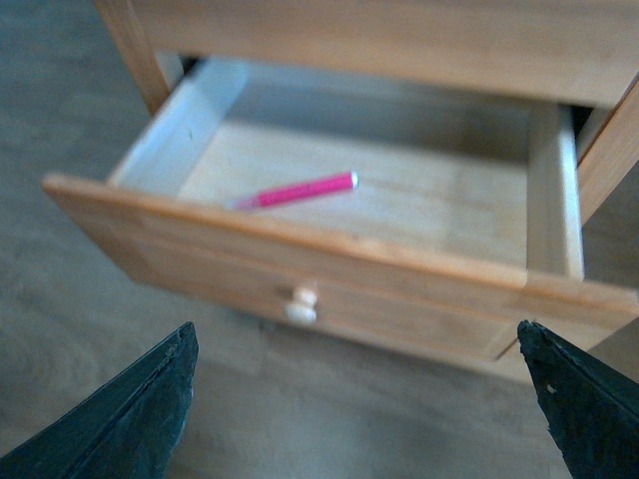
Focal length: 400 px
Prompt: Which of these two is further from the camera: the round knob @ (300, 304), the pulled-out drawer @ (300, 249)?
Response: the round knob

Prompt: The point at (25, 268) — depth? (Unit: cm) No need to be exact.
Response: approx. 74 cm

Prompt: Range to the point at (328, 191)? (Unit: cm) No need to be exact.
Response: approx. 38 cm

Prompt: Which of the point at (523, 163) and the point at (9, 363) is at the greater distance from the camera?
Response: the point at (9, 363)

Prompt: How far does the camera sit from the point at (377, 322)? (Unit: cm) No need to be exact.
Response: approx. 29 cm

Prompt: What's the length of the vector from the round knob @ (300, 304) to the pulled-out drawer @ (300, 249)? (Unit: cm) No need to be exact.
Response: approx. 6 cm

